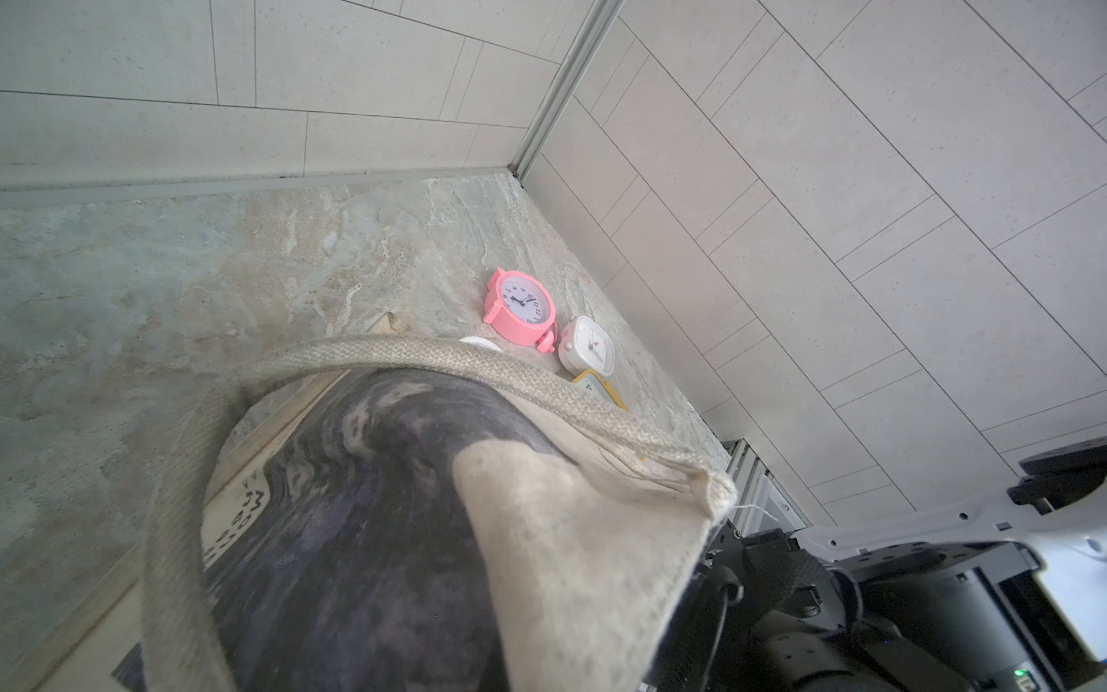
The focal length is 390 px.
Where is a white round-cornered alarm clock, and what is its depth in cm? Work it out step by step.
Position in the image: (586, 349)
Endpoints: (584, 371), (590, 318)
Size in the image = √((590 − 584)² + (371 − 318)²) = 53 px
Physical size ≈ 8.7 cm
Depth = focal length × physical size ÷ size in the image = 390 × 8.7 ÷ 53 = 64.0 cm
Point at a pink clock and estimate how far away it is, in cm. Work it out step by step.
Position in the image: (520, 313)
Endpoints: (486, 297), (554, 320)
Size in the image = √((554 − 486)² + (320 − 297)²) = 72 px
Physical size ≈ 10.8 cm
Depth = focal length × physical size ÷ size in the image = 390 × 10.8 ÷ 72 = 58.5 cm
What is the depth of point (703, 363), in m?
0.768
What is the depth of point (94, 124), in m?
0.356
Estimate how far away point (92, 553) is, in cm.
26.2
